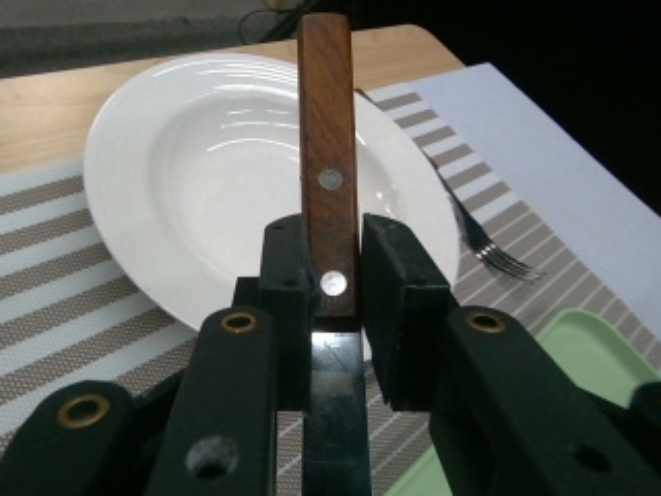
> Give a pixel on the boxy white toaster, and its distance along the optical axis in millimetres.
boxy white toaster not visible
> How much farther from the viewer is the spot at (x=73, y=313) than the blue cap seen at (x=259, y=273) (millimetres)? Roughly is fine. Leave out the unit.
not in the image
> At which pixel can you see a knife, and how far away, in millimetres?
(x=325, y=197), 101 mm
